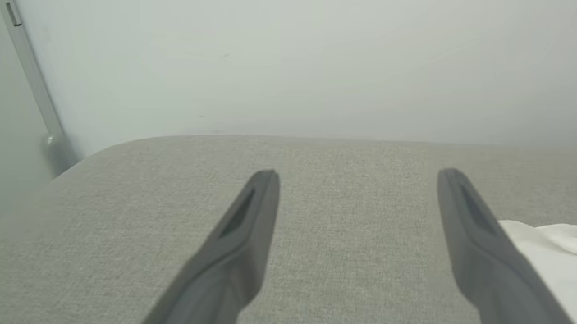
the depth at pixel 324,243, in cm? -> approximately 30.3 centimetres
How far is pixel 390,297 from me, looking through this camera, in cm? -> approximately 25.2 centimetres
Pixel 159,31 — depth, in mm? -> approximately 667 millimetres
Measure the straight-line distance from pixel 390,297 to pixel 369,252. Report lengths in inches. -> approximately 1.7 inches
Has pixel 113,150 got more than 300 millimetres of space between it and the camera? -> yes
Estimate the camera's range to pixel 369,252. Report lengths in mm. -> approximately 288 millimetres
